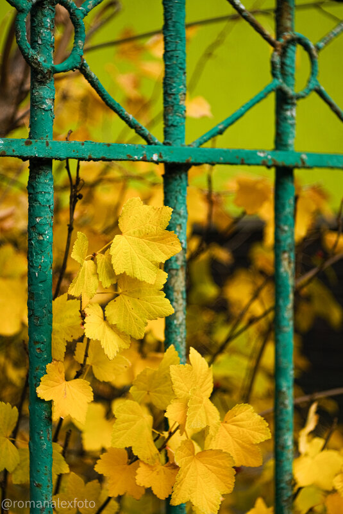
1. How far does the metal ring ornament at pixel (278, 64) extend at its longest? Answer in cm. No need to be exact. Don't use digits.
Seven centimetres.
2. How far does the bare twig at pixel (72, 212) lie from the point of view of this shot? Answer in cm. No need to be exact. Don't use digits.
Seventy-five centimetres.
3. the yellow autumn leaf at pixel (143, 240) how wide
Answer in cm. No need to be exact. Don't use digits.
Seven centimetres.
